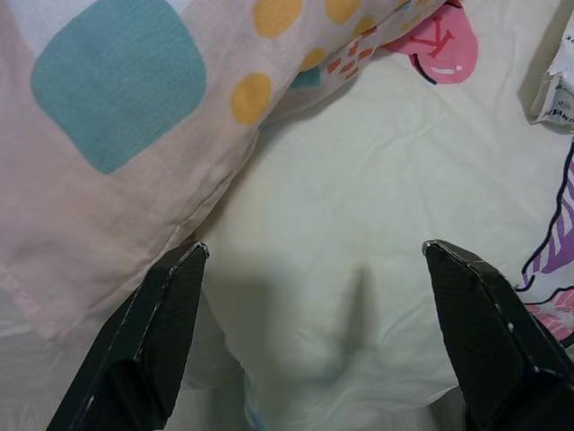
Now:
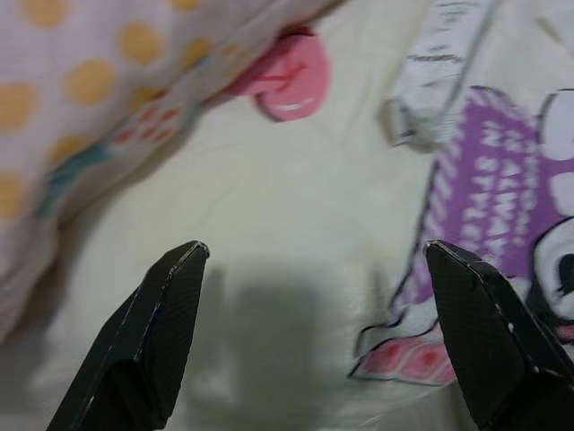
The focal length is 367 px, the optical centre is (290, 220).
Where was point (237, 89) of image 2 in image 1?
[394, 46]
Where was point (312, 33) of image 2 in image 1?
[459, 5]
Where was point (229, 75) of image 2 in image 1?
[405, 29]
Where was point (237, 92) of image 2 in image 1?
[394, 49]
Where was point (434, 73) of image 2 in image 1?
out of view
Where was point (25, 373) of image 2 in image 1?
hidden
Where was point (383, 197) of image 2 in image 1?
[526, 169]
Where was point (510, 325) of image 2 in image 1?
on the gripper
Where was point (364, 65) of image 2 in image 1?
[507, 43]
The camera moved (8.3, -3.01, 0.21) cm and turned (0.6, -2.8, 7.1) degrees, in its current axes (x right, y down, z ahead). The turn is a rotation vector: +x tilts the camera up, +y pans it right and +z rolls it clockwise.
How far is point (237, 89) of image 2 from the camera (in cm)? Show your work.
Match in image 1: (394, 46)
Lens distortion: small
Corrected for the turn = (394, 46) rotated by (-0.6, 2.8, -7.1) degrees = (391, 36)
Parallax in x = 391 − 237 = 154 px
Pixels from centre = 391 − 290 = 101 px
Depth = (focal length × move right − pixels from centre × move ahead) ÷ parallax = (367 × 8.3 − 101 × 0.21) ÷ 154 = (3046.1 − 21.21) ÷ 154 = 3024.89 ÷ 154 = 19.6 cm
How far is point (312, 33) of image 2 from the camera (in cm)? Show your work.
Match in image 1: (459, 5)
Lens distortion: small
Corrected for the turn = (459, 5) rotated by (-0.6, 2.8, -7.1) degrees = (452, -15)
Parallax in x = 452 − 312 = 140 px
Pixels from centre = 452 − 290 = 162 px
Depth = (focal length × move right − pixels from centre × move ahead) ÷ parallax = (367 × 8.3 − 162 × 0.21) ÷ 140 = (3046.1 − 34.02) ÷ 140 = 3012.08 ÷ 140 = 21.5 cm
